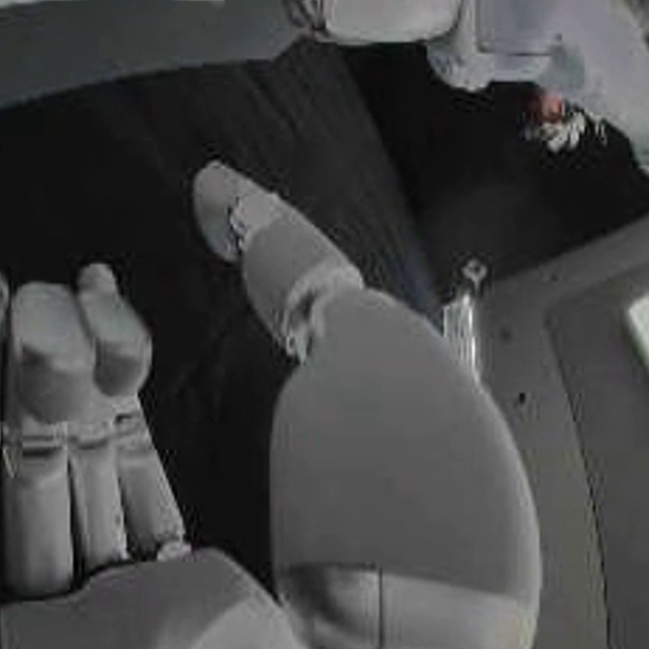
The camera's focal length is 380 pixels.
additional distance point (x=49, y=37) beyond point (x=7, y=54) (cm): 2.6
